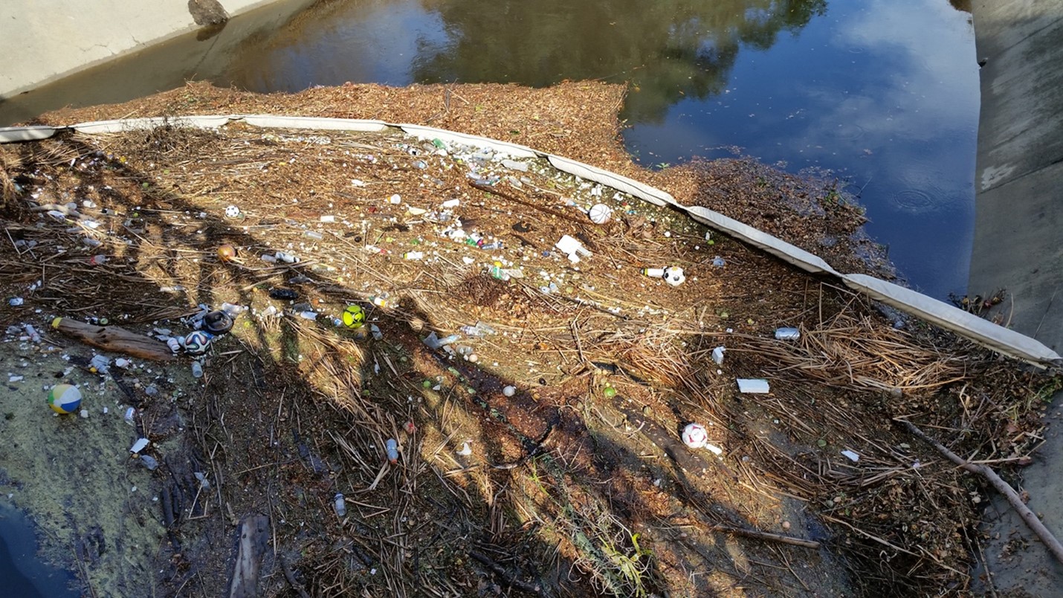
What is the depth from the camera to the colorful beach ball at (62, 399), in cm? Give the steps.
Edges: (47, 398), (82, 398)
Physical span across the line of sight ≈ 20.0 cm
Span in the image = 82 - 47 = 35 px
Focal length ≈ 530 px
Depth = focal length * physical span / span in the image = 530 * 20.0 / 35 = 302.9 cm
